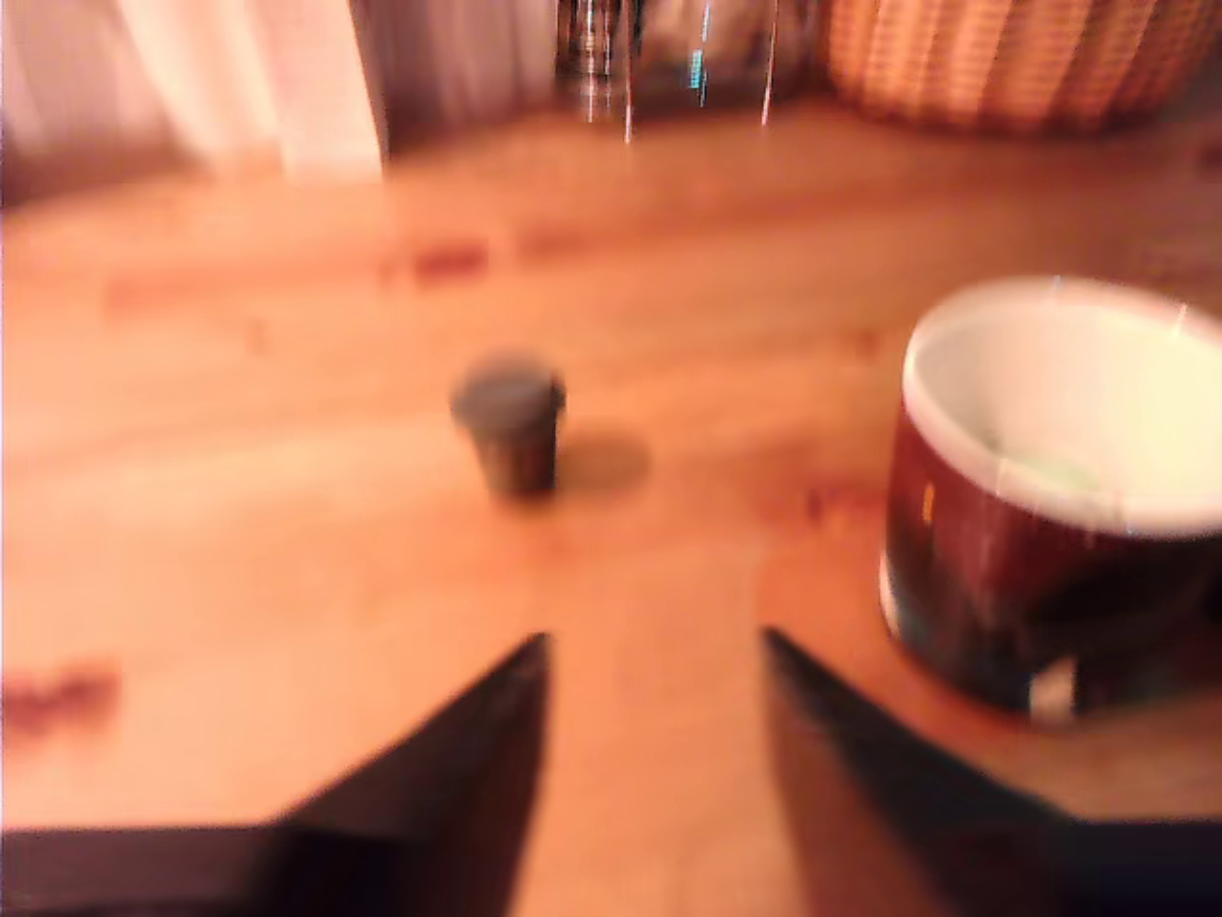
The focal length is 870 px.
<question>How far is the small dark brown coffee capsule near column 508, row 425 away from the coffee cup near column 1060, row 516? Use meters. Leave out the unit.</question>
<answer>0.147</answer>
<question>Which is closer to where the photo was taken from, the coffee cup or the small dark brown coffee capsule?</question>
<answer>coffee cup</answer>
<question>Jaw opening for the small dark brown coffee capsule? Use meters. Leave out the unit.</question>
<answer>0.029</answer>
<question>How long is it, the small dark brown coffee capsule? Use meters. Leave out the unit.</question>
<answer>0.047</answer>
